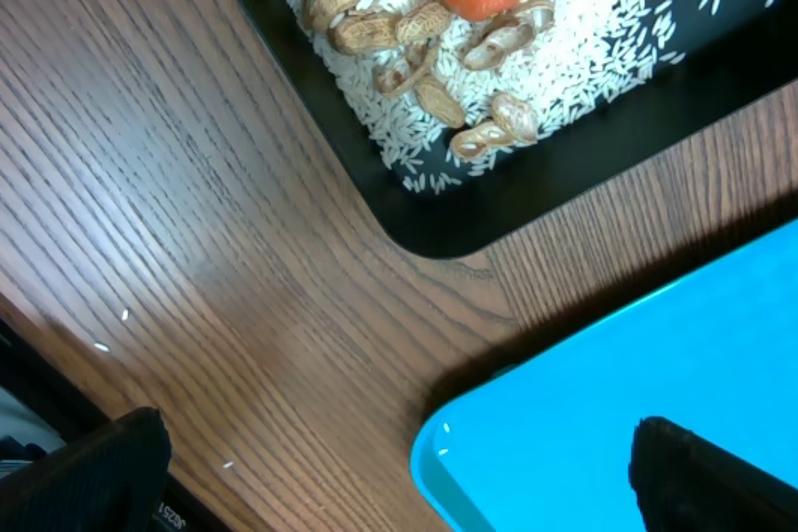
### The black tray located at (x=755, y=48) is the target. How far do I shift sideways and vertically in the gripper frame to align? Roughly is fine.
Right: 13 centimetres, then up: 7 centimetres

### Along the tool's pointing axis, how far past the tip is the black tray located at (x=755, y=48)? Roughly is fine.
12 centimetres

